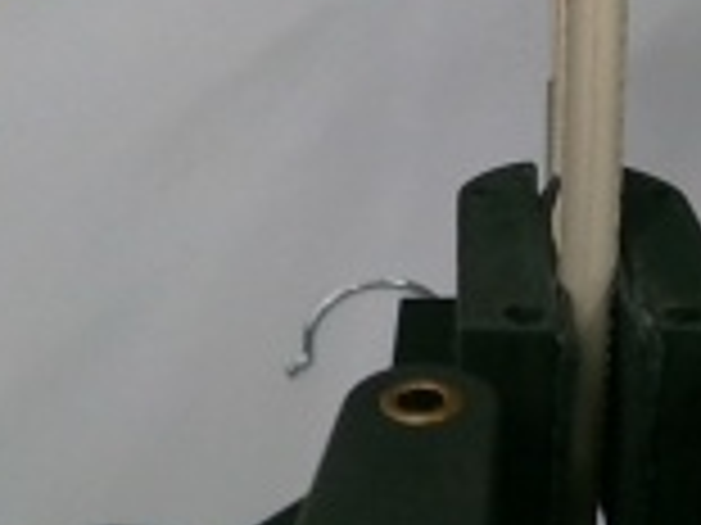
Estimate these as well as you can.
- Say the depth of the spot at pixel (x=404, y=242). Measure in centimeters.
- 34.1cm
- Is it the spot at pixel (x=128, y=423) or the spot at pixel (x=648, y=337) that's farther from the camera?
- the spot at pixel (x=128, y=423)
- Tell me which of the spot at pixel (x=260, y=396) and the spot at pixel (x=526, y=119) is more distant from the lens.
- the spot at pixel (x=526, y=119)
- what is distance between the spot at pixel (x=260, y=396) and the spot at pixel (x=165, y=500)
Measure in centimeters.
- 4.0cm
- how far away is the spot at pixel (x=165, y=500) from the camera in this shot
Measure in centimeters.
- 28.9cm
- Next, the distance between the spot at pixel (x=648, y=337) and the spot at pixel (x=128, y=423). Measure in centimeters.
- 25.1cm
- What is the depth value of the spot at pixel (x=165, y=468) in centimeters?
- 29.6cm
